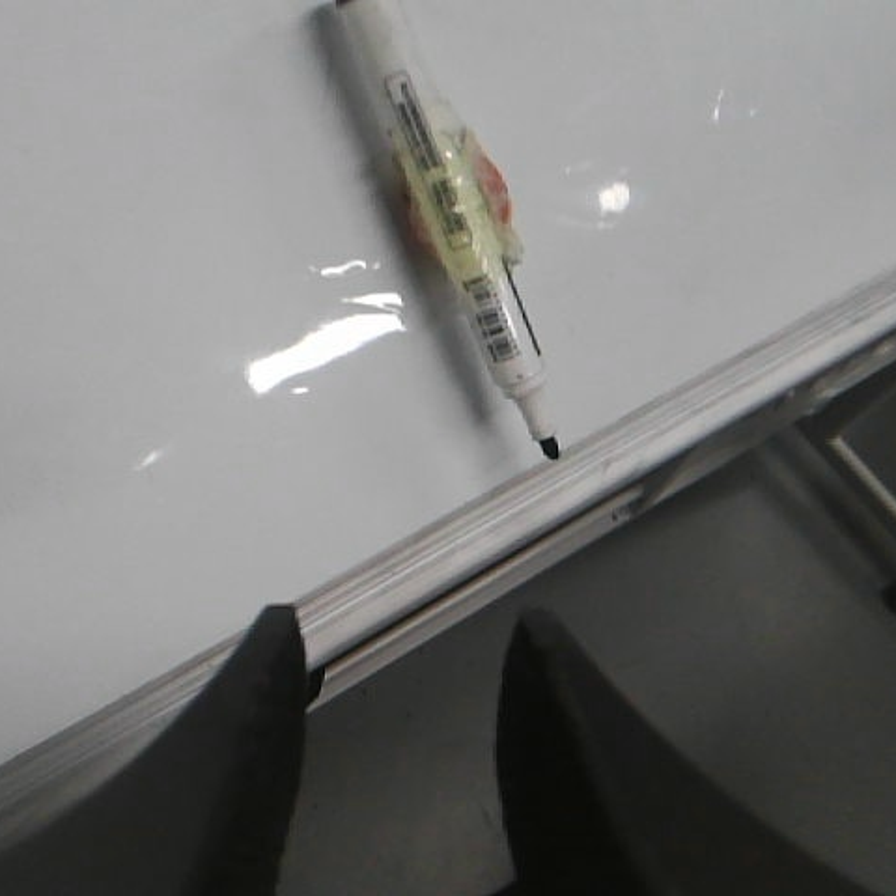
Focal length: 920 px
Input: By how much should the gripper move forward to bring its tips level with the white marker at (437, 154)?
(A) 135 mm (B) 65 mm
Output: (A)
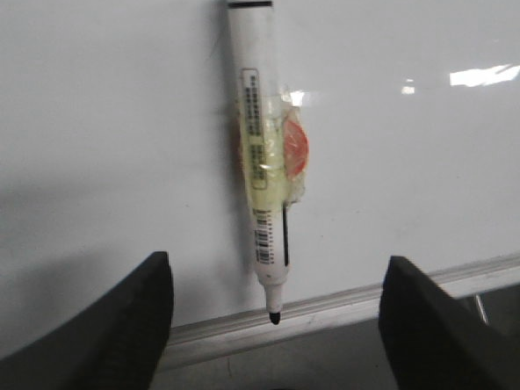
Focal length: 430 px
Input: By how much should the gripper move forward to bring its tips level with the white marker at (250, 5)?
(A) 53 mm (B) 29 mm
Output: (A)
